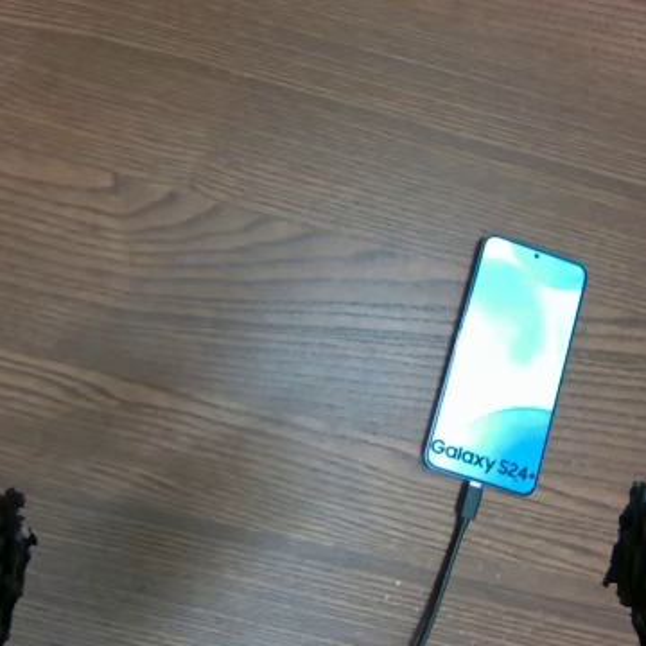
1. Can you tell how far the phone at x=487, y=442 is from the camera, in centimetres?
Approximately 36.7 cm.
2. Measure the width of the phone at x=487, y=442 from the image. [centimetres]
Approximately 7.3 cm.
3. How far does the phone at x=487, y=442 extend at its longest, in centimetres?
Maybe 15.5 cm.
